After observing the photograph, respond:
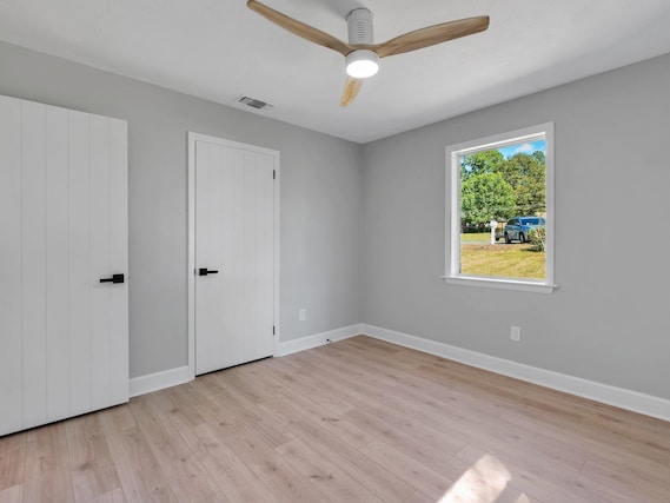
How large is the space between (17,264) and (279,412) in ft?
6.68

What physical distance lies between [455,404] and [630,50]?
2.86m

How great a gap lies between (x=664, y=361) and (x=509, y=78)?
243 cm

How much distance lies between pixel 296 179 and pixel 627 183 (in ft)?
10.1

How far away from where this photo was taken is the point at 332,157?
167 inches

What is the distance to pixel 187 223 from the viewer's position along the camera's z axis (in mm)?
3078

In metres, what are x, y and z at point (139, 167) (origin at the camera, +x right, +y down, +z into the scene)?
(-1.64, -0.70, 2.83)

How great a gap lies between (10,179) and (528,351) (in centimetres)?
420

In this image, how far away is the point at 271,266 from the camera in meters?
3.66

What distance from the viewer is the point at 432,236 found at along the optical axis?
12.2 feet

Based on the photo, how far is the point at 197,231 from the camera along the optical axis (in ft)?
10.3

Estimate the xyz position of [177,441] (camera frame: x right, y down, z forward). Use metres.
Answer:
(-1.01, 1.22, 2.14)

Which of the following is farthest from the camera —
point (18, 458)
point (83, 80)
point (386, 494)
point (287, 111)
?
point (287, 111)

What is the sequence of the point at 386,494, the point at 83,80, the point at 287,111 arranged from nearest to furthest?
the point at 386,494, the point at 83,80, the point at 287,111

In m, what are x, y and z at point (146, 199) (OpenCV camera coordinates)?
(-1.60, -0.44, 2.87)

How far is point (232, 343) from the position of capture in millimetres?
3358

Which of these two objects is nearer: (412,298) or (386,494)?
(386,494)

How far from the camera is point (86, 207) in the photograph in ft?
8.15

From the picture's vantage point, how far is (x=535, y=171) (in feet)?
9.71

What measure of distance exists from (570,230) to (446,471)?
7.08 ft

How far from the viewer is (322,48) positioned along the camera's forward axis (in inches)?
90.0

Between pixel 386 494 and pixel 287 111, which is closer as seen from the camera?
pixel 386 494

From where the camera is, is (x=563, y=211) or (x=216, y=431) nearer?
(x=216, y=431)
